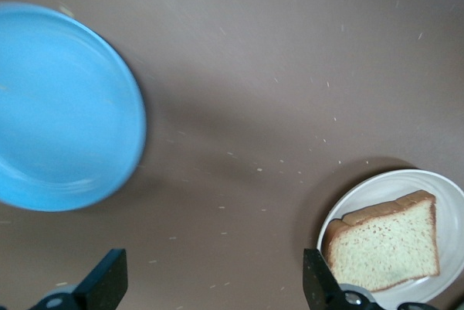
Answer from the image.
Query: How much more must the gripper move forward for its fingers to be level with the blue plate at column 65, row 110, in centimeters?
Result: Approx. 14.5 centimeters.
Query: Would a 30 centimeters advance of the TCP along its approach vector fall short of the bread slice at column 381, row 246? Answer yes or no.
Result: no
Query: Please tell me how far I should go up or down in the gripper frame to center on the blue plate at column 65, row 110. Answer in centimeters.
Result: The TCP, moving up or down in the gripper frame to center on the blue plate at column 65, row 110, needs to go 8.1 centimeters up.
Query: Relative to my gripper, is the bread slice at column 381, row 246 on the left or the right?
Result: Easy: right.
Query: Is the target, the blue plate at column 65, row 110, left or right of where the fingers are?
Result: Left.
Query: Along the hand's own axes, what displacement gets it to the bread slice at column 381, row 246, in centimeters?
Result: Shift 18.7 centimeters right, 8.2 centimeters down and 19.0 centimeters forward.
